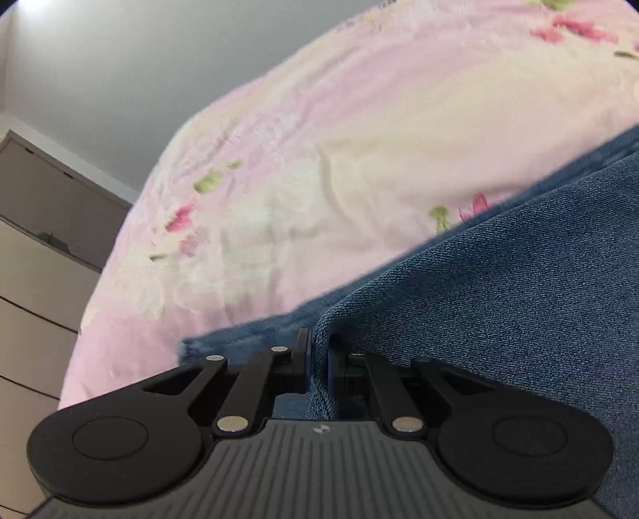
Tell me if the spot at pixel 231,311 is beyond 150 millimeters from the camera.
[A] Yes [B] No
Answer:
[A] Yes
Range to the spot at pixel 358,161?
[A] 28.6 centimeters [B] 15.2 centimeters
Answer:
[A] 28.6 centimeters
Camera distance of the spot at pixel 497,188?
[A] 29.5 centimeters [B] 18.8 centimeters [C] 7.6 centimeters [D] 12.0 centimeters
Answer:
[B] 18.8 centimeters
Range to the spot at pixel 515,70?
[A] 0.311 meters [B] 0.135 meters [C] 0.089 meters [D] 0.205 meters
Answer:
[D] 0.205 meters
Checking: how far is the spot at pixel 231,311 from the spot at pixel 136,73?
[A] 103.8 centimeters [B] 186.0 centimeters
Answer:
[B] 186.0 centimeters
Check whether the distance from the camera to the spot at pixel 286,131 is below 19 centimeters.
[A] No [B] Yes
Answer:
[A] No
